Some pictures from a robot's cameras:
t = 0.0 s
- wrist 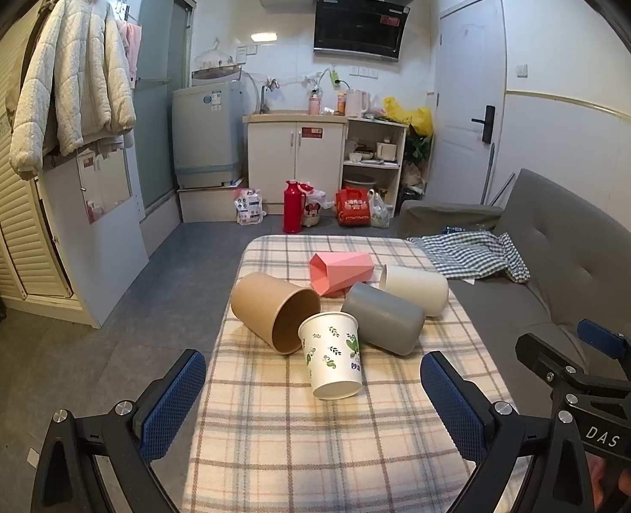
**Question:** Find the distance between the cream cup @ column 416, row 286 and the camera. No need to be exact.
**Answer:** 36 cm

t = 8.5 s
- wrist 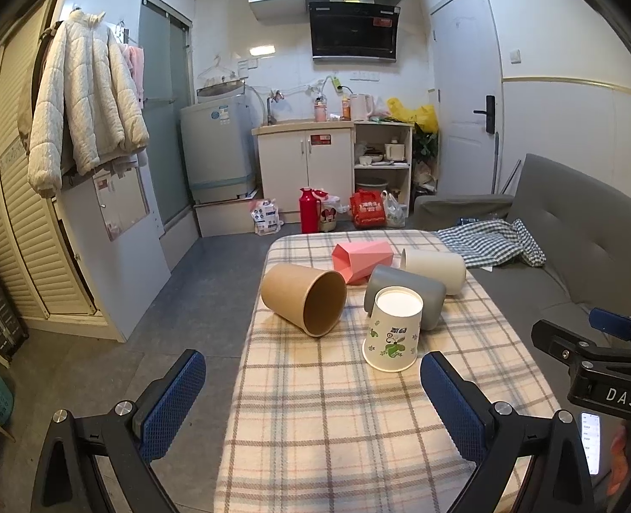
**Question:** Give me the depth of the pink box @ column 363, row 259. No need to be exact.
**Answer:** 43 cm

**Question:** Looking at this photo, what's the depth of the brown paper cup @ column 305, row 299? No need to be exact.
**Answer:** 30 cm

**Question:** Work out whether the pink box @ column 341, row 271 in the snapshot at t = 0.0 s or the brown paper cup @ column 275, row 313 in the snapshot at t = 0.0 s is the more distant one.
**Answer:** the pink box

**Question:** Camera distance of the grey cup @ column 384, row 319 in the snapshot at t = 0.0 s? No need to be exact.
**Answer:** 31 cm

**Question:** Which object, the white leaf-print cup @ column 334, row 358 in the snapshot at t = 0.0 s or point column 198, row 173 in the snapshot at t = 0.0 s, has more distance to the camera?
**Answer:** point column 198, row 173 in the snapshot at t = 0.0 s

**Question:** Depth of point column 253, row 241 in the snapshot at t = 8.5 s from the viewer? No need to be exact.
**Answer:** 190 cm

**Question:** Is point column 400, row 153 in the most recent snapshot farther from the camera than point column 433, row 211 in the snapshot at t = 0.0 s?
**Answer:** yes

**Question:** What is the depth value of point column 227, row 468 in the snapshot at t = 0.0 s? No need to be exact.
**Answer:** 18 cm

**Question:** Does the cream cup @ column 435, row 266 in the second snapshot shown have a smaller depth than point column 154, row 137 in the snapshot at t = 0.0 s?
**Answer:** yes

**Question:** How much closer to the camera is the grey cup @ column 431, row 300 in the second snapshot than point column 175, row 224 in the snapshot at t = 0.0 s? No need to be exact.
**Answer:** 157 cm

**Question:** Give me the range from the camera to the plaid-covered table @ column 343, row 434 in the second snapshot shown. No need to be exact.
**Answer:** 21 cm

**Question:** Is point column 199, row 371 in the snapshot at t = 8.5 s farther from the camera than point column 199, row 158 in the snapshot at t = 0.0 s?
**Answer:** no

